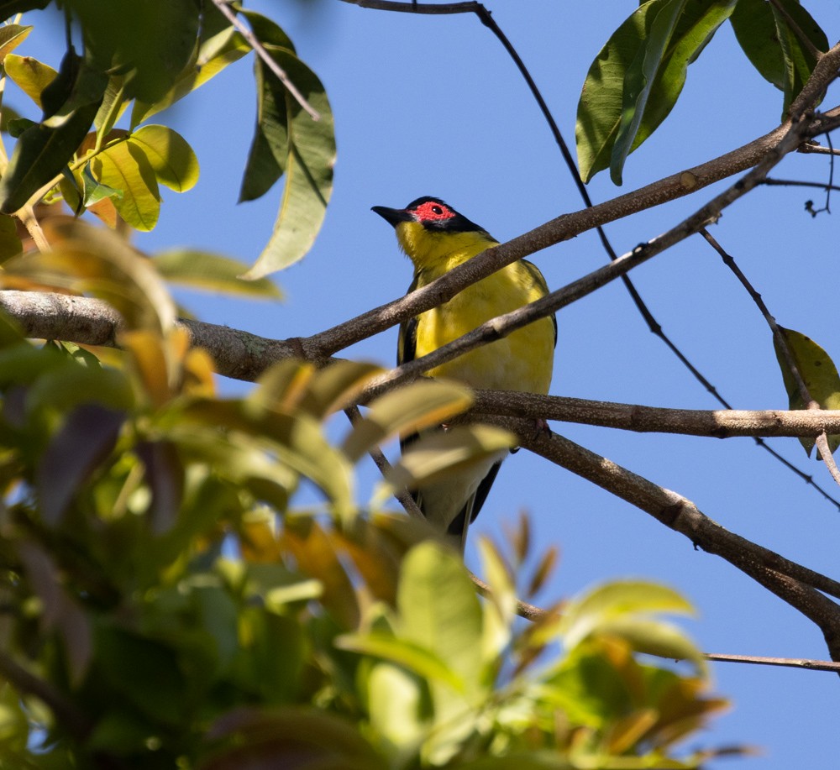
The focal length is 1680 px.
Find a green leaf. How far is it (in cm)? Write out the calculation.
Position in the image: (294, 165)
Edges: (287, 265), (299, 60)
Apparent size = √((299 - 287)² + (265 - 60)²) = 205 px
Real size ≈ 10.5 cm
Depth = focal length × real size / apparent size = 1680 × 10.5 / 205 = 86.0 cm
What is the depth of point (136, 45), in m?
0.66
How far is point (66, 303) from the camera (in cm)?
97.3
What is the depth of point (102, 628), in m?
0.68
